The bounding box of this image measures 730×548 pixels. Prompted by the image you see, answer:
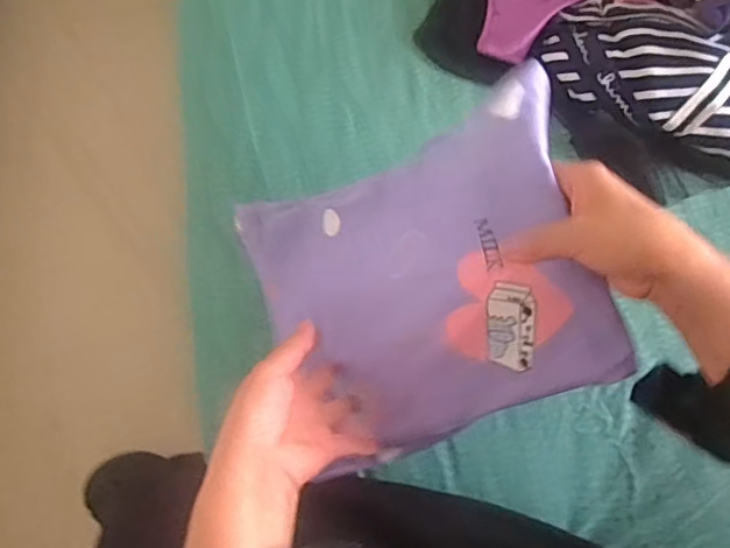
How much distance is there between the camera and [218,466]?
382 millimetres

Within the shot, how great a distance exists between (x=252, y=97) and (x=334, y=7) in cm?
14.2

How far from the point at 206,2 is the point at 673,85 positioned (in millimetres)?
514

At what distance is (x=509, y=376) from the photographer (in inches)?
16.97

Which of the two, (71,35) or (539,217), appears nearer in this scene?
(539,217)

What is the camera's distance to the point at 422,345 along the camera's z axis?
1.509 ft

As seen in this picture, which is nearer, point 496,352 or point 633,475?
point 496,352

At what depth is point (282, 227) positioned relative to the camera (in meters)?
0.597

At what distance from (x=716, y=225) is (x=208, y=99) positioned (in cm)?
52.5

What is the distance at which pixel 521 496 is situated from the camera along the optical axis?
0.533m

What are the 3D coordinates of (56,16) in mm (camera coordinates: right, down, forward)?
(-809, -675, 1760)

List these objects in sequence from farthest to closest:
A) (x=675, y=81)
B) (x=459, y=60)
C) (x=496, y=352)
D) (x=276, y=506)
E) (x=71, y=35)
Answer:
1. (x=71, y=35)
2. (x=459, y=60)
3. (x=675, y=81)
4. (x=496, y=352)
5. (x=276, y=506)

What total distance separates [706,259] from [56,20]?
1856 mm

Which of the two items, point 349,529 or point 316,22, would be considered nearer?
point 349,529

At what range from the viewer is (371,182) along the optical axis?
568 mm

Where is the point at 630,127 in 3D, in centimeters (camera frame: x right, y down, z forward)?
(25.9, -14.2, 61.9)

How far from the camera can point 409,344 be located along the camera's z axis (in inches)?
18.40

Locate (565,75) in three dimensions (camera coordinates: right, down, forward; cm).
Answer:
(19.8, -19.7, 63.3)

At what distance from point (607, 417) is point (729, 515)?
0.117 meters

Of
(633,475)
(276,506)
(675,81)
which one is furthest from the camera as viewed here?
(675,81)

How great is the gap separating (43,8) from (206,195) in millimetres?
1402

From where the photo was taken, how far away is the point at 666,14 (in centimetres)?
62.9

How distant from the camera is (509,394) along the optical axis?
0.434 meters
